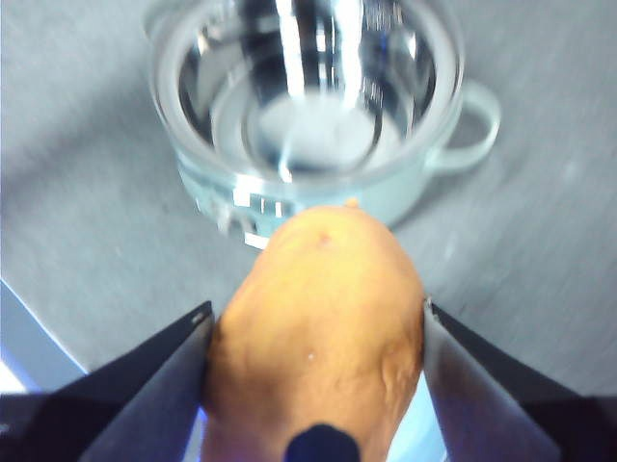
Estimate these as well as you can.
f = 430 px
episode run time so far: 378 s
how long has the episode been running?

378 s

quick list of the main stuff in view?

metal pot, orange-brown lump, gripper fingers, grey surface

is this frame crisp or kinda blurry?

somewhat blurry

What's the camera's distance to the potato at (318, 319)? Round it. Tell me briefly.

12 centimeters, roughly.

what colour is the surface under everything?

grey

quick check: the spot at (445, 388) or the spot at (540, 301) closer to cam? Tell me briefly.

That would be the spot at (445, 388).

